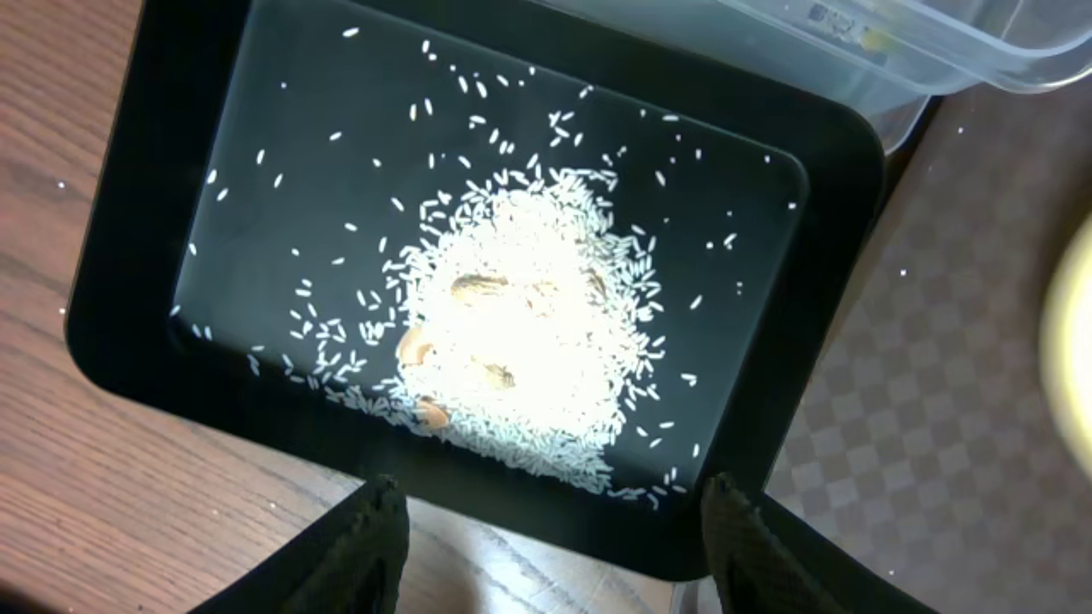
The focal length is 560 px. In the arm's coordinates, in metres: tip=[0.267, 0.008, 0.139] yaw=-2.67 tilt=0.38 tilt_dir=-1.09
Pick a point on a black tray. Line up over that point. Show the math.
Black tray: pixel (821, 173)
Where the gripper would land: (549, 360)
Gap right in the picture ~ 0.110 m
Gap up in the picture ~ 0.079 m
Picture right, in the arm's axes = (cos(yaw), sin(yaw)) = (cos(-2.67), sin(-2.67)) = (-0.891, -0.454)
Picture up, in the arm's axes = (-sin(yaw), cos(yaw)) = (0.454, -0.891)
Move = gap right * picture right + gap up * picture up = 0.110 * (-0.891, -0.454) + 0.079 * (0.454, -0.891) = (-0.062, -0.120) m
New position = tip + move = (0.267, 0.008) + (-0.062, -0.120) = (0.205, -0.112) m
Length of the move = sqrt((-0.062)**2 + (-0.120)**2) = 0.135 m
Lined up already (within 0.02 m)? 0.135 >= 0.02, so no
